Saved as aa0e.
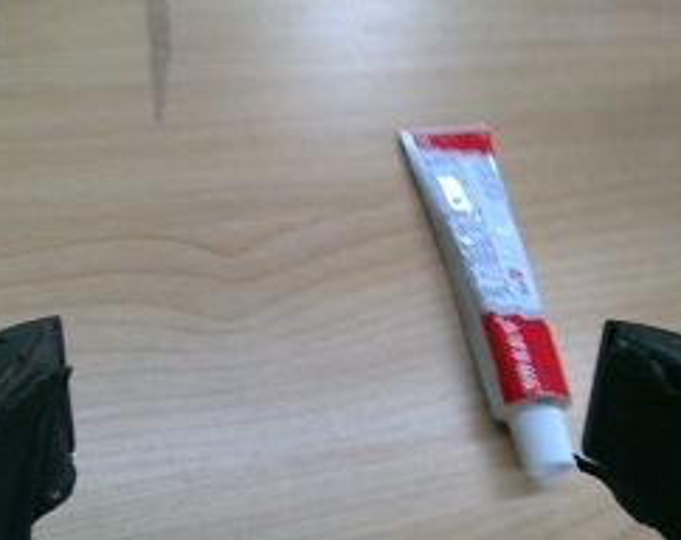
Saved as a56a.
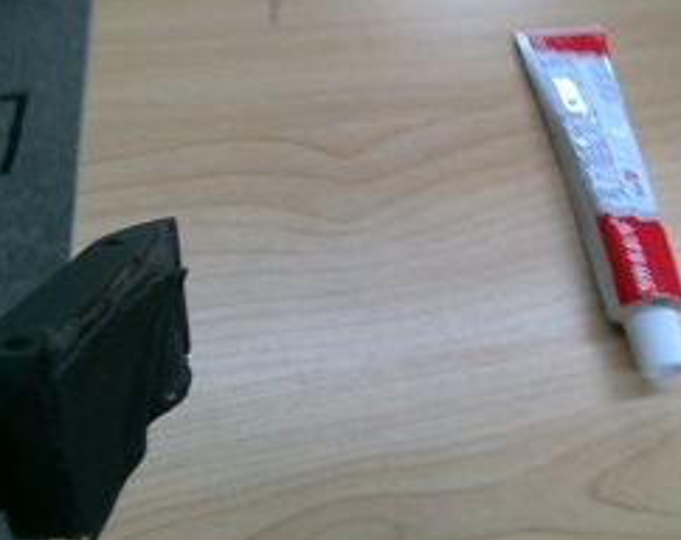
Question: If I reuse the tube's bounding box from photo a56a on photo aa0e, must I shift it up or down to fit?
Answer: Down.

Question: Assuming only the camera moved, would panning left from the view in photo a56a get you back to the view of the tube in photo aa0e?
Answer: No.

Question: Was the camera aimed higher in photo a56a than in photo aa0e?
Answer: No.

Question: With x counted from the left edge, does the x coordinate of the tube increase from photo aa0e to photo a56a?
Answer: Yes.

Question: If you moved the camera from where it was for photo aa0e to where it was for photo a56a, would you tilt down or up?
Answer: Down.

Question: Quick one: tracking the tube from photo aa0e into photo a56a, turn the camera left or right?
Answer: Right.

